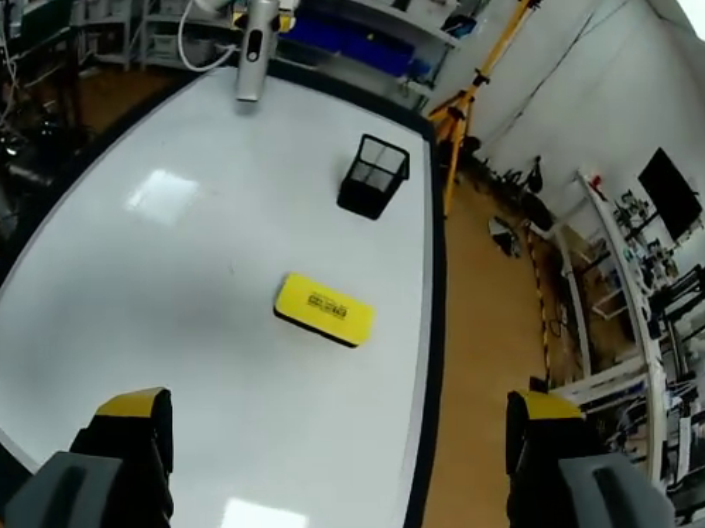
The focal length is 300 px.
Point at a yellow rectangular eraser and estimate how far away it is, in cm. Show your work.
Pixel: (308, 305)
Edges: (280, 291), (371, 330)
Apparent span = sqrt((371 - 280)^2 + (330 - 291)^2) = 99 px
Physical span ≈ 11.2 cm
Distance from the camera = focal length * physical span / apparent span = 300 * 11.2 / 99 = 33.9 cm
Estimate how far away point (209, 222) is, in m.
0.37
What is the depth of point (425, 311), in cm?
40.8
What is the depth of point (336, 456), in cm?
27.0
